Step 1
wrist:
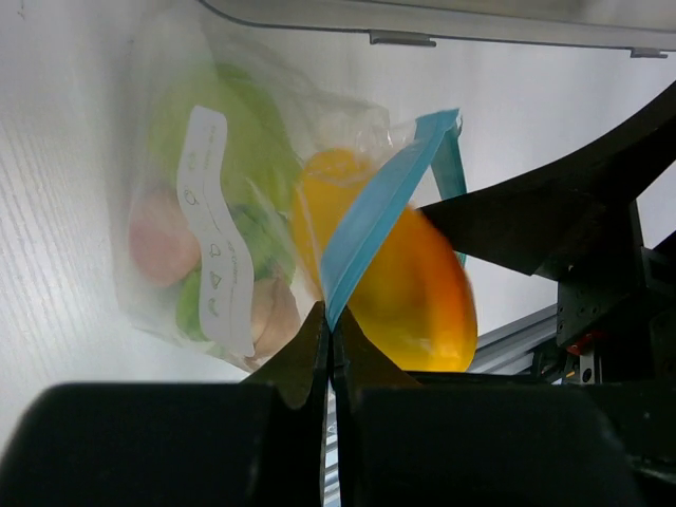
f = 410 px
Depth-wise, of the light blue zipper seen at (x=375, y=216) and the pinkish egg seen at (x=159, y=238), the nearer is the light blue zipper.
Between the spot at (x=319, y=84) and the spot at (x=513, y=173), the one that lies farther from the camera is the spot at (x=513, y=173).
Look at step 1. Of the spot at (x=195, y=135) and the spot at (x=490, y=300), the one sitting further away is the spot at (x=490, y=300).
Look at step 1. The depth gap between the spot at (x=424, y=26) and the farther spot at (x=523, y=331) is 8.1in.
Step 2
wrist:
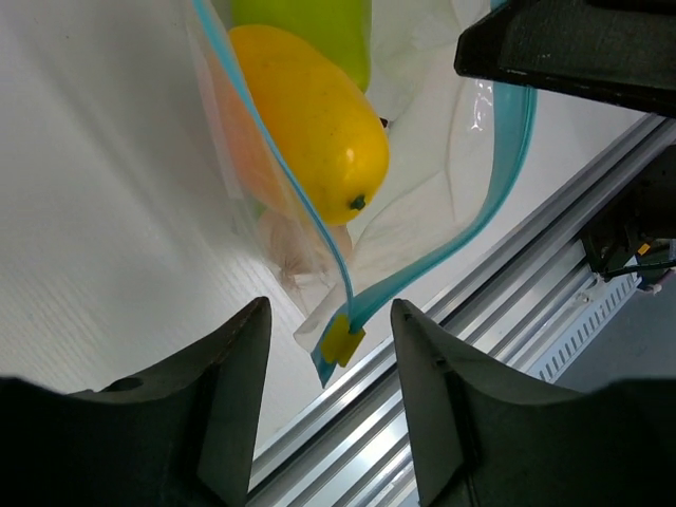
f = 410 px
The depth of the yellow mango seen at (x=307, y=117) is 5.5in.
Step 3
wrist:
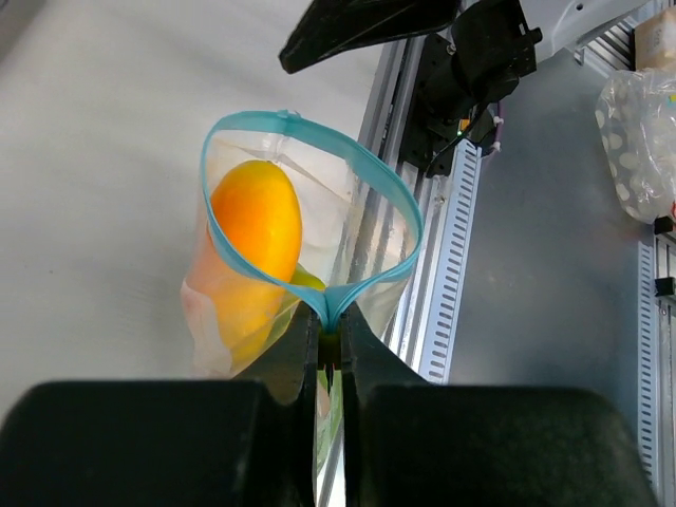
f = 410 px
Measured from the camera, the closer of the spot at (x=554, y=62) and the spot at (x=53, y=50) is the spot at (x=53, y=50).
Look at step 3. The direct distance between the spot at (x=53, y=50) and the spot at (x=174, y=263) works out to 8.2in.
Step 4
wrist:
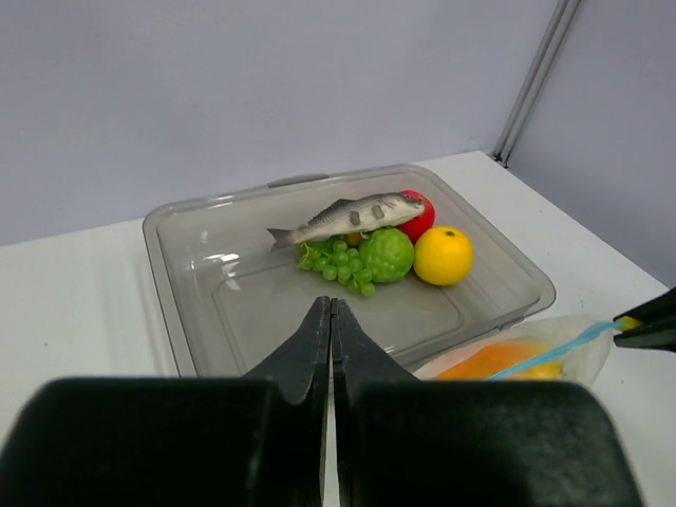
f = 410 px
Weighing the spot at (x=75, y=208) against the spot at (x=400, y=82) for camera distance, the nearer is the spot at (x=75, y=208).
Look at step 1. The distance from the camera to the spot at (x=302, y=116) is 11.0in.
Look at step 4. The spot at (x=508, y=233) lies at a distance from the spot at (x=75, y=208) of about 26.1in.
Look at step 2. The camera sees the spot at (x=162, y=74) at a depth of 9.5in.
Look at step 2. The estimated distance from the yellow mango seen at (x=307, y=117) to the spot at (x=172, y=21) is 6.4in.
